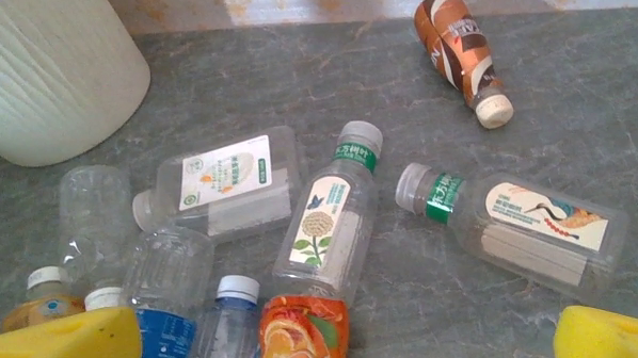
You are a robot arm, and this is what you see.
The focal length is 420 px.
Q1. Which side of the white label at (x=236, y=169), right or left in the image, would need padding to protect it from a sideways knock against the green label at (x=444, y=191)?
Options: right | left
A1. right

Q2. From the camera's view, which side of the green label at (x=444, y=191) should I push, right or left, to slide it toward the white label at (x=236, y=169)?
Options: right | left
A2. right

